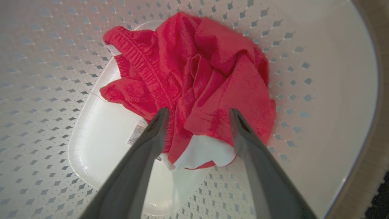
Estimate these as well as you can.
Operator: How far is pixel x=223, y=196 beyond pixel x=309, y=28 as seen from the camera?
Robot: about 66 millimeters
Operator: Camera-to-garment at pixel x=206, y=69 range?
Robot: about 148 millimeters
Operator: Distance of pixel x=203, y=72 from the lens?
Robot: about 146 millimeters
